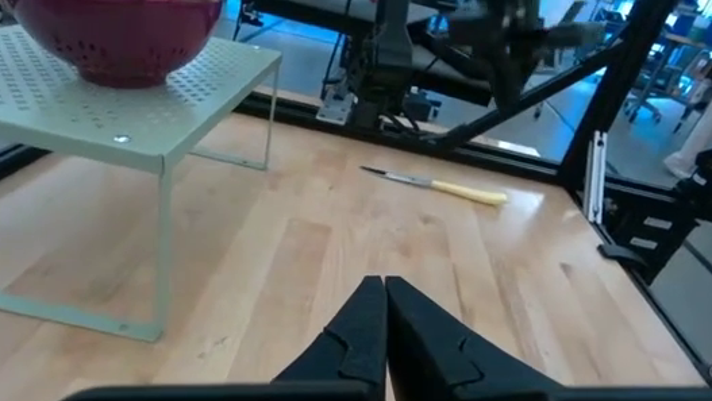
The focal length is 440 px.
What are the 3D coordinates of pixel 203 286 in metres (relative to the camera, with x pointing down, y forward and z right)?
(0.075, 0.373, -0.133)

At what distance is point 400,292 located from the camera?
9.4 cm

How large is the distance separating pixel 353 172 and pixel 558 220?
1.005ft

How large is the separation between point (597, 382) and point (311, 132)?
0.526 meters

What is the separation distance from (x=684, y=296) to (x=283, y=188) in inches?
98.41

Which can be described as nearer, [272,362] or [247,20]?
[272,362]

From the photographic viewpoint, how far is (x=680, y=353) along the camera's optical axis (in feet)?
1.435

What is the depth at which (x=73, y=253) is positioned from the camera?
371 mm

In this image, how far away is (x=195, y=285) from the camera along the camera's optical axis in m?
0.372

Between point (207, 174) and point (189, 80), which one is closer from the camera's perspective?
point (189, 80)

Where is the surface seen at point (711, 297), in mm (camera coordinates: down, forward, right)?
(504, 2294, 1836)

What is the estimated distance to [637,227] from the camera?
779 mm

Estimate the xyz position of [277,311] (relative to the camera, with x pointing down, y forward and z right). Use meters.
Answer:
(0.094, 0.366, -0.067)

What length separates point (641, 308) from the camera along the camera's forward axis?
0.490 m

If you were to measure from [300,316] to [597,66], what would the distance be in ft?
1.952

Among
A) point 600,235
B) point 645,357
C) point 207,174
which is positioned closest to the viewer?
point 645,357

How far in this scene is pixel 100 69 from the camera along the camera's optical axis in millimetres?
294

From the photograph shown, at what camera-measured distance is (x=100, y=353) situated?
0.294m

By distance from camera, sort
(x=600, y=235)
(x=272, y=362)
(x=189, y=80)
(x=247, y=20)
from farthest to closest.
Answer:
(x=247, y=20), (x=600, y=235), (x=189, y=80), (x=272, y=362)

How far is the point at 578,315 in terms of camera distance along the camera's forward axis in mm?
454

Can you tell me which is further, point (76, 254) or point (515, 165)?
point (515, 165)

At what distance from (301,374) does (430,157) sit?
0.705 m

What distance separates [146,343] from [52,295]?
9.1cm
